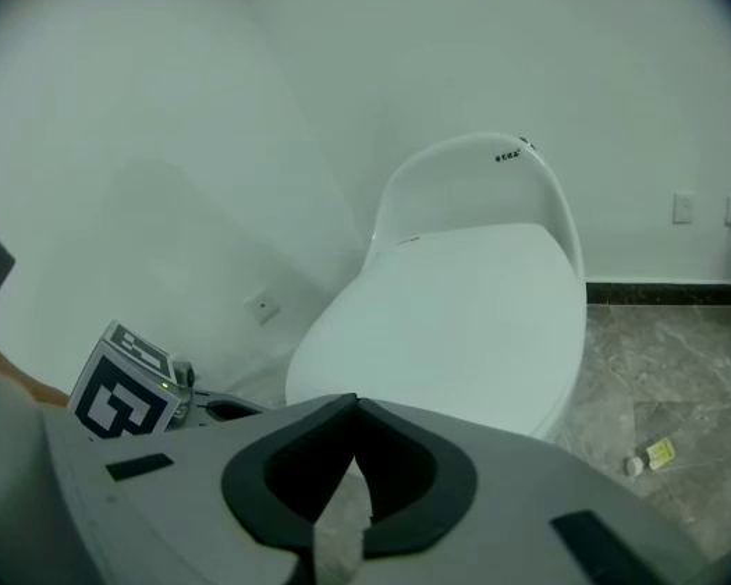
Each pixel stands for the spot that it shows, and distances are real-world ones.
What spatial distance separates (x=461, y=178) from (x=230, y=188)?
0.625m

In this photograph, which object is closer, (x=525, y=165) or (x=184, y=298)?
(x=525, y=165)

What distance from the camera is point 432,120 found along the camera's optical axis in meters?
0.523

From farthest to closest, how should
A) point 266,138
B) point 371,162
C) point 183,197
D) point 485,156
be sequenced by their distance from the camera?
1. point 371,162
2. point 266,138
3. point 183,197
4. point 485,156

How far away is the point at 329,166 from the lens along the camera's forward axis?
2.623 feet

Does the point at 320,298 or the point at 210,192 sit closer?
the point at 210,192

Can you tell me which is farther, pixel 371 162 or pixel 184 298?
pixel 371 162

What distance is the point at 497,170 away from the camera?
0.309 metres

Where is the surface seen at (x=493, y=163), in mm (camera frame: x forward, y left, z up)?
(309, -229, 232)

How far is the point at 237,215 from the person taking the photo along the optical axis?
0.558 meters

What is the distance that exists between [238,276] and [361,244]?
53.6 centimetres

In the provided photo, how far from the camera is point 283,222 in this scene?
668 millimetres

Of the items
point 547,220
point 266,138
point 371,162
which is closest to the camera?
point 547,220

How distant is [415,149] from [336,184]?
0.361 meters

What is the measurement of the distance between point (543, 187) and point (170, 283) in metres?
0.826

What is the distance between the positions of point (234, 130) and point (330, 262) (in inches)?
22.80

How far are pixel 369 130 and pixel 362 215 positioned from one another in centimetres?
34.8

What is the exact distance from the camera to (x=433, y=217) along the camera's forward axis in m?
0.416

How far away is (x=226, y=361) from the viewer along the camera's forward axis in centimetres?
53.9

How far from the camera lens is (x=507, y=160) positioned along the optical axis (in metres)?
0.292

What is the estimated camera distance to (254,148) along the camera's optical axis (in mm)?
573

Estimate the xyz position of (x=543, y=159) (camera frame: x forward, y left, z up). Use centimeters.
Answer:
(25.7, -30.0, 22.6)

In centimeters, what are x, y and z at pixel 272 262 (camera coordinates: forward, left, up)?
(64.4, 30.1, 9.8)
